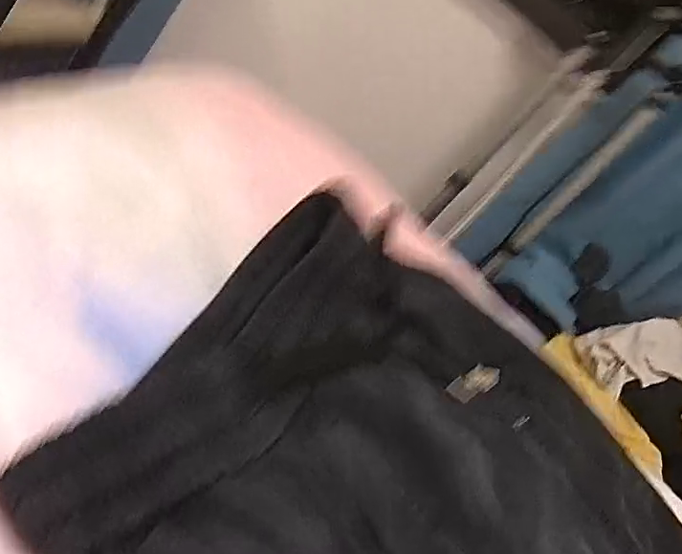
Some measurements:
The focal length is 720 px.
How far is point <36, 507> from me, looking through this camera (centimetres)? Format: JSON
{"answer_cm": 24.4}

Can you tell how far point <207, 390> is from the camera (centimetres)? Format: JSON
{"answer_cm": 33.3}

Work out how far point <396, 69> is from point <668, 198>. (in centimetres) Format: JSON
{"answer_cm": 68.7}

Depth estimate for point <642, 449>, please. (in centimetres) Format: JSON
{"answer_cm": 120.9}

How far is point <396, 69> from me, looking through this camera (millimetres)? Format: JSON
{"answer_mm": 1662}

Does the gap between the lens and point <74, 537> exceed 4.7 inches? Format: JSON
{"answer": true}

